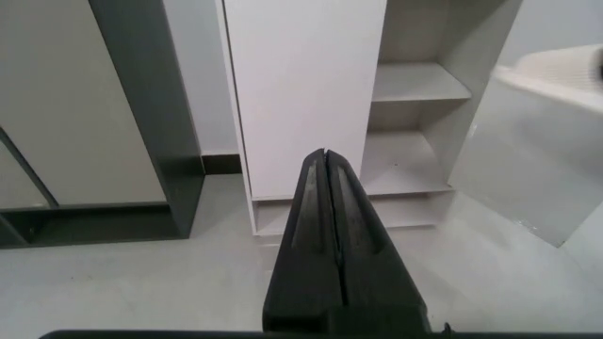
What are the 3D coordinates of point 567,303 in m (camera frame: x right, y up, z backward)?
(0.532, -0.257, -0.603)

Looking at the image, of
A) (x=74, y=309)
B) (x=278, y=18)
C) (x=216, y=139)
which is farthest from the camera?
(x=216, y=139)

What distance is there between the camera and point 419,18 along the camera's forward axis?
64.9 cm

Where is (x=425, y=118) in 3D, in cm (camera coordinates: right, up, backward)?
(31.1, 14.1, -76.1)

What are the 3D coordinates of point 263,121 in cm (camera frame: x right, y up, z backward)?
(-6.3, 9.0, -51.8)

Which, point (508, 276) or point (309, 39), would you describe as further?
point (508, 276)

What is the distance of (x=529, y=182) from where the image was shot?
0.513 metres

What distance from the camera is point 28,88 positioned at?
0.450 metres

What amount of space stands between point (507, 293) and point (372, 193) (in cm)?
33.7

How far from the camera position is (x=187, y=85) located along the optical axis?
0.711 metres

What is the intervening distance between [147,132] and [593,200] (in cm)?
70.9

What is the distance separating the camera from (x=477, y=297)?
61.0cm

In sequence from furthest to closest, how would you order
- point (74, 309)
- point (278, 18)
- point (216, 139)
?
point (216, 139) > point (74, 309) > point (278, 18)

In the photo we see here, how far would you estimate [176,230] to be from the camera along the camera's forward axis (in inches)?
26.96

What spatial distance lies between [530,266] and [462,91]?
16.47 inches

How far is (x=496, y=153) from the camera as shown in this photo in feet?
1.775

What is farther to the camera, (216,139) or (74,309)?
(216,139)

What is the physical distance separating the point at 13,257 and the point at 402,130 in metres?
0.957

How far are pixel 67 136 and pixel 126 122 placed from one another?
106 millimetres

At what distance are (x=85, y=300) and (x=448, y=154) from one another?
0.802 meters

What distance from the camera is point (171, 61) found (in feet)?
2.124

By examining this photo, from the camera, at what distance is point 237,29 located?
1.384 ft
